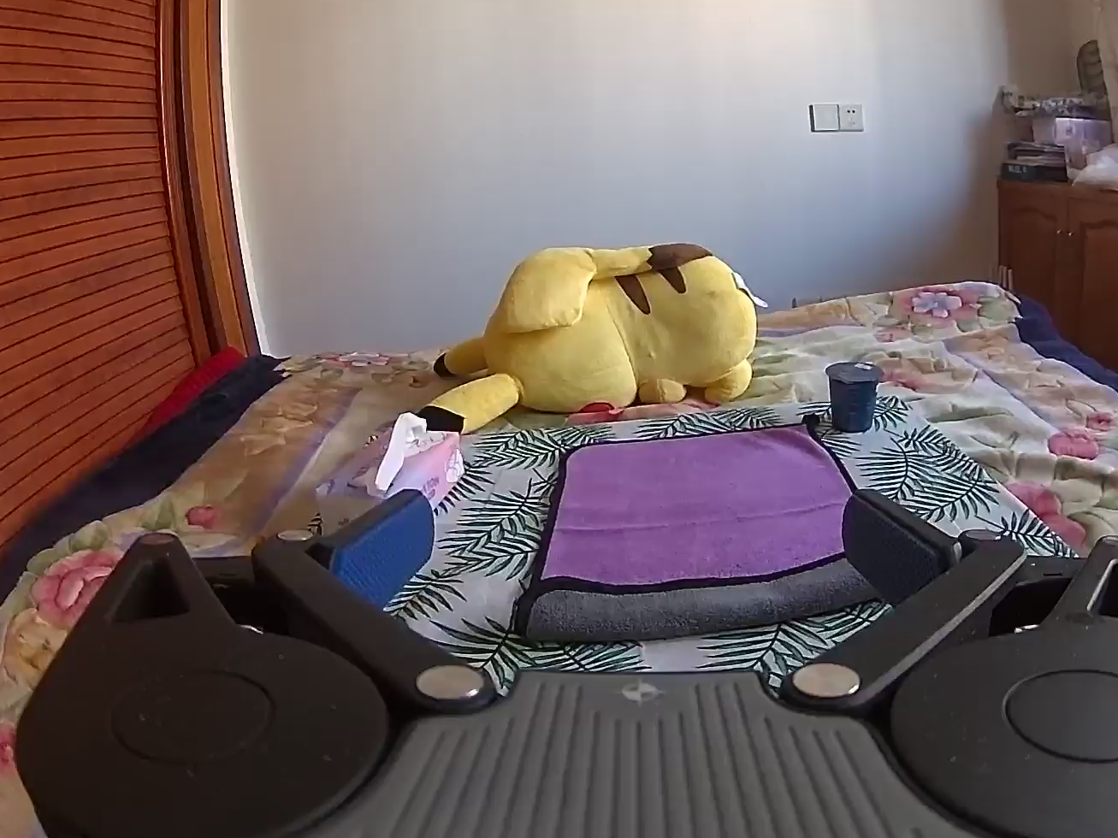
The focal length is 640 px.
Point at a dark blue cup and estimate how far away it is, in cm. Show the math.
Position in the image: (853, 398)
Opposite edges: (853, 363), (858, 431)
Size in the image = √((858 − 853)² + (431 − 363)²) = 68 px
Actual size ≈ 7.7 cm
Depth = focal length × actual size / size in the image = 640 × 7.7 / 68 = 72.5 cm
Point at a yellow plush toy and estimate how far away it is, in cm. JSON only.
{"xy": [629, 346], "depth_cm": 85.0}
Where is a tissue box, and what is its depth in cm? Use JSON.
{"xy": [419, 462], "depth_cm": 56.6}
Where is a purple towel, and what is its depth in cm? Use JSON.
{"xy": [697, 509], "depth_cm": 55.1}
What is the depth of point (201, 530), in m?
0.525
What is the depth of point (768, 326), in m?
1.112
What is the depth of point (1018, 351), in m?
0.924
